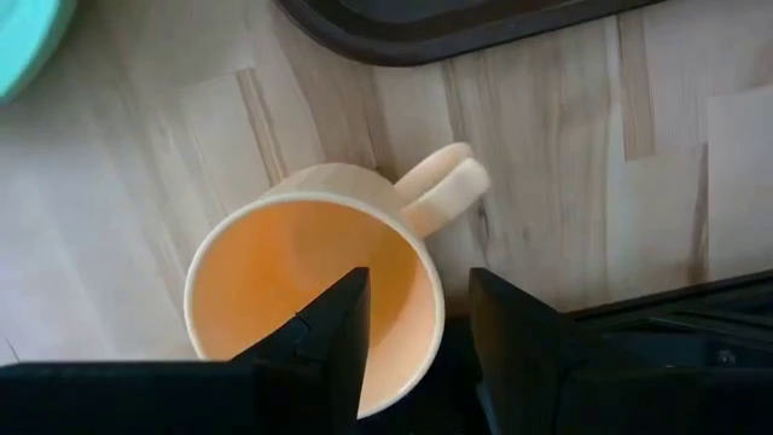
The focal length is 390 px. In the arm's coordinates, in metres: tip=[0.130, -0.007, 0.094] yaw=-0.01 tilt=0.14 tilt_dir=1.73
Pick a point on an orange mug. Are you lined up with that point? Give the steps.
Orange mug: at (336, 221)
Spot straight below the gripper: (422, 270)
Offset right in the image ~ -0.041 m
Offset up in the image ~ -0.002 m
Image right, in the arm's axes = (cos(yaw), sin(yaw)) = (cos(-0.01), sin(-0.01)) = (1.000, -0.010)
Image up, in the arm's axes = (-sin(yaw), cos(yaw)) = (0.010, 1.000)
Move = offset right * image right + offset up * image up = -0.041 * (1.000, -0.010) + (-0.002) * (0.010, 1.000) = (-0.041, -0.002) m
Goal = tip + move = (0.130, -0.007) + (-0.041, -0.002) = (0.089, -0.009) m
Distance to move = sqrt((-0.041)**2 + (-0.002)**2) = 0.041 m
Lined up (within 0.02 m)? 0.041 >= 0.02, so no
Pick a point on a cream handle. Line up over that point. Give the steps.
Cream handle: at (447, 181)
Spot straight below the gripper: (422, 270)
Offset right in the image ~ 0.009 m
Offset up in the image ~ 0.027 m
Image right, in the arm's axes = (cos(yaw), sin(yaw)) = (cos(-0.01), sin(-0.01)) = (1.000, -0.010)
Image up, in the arm's axes = (-sin(yaw), cos(yaw)) = (0.010, 1.000)
Move = offset right * image right + offset up * image up = 0.009 * (1.000, -0.010) + 0.027 * (0.010, 1.000) = (0.009, 0.027) m
Goal = tip + move = (0.130, -0.007) + (0.009, 0.027) = (0.139, 0.020) m
Distance to move = sqrt(0.009**2 + 0.027**2) = 0.028 m
Lined up before the move (within 0.02 m)? 0.028 >= 0.02, so no
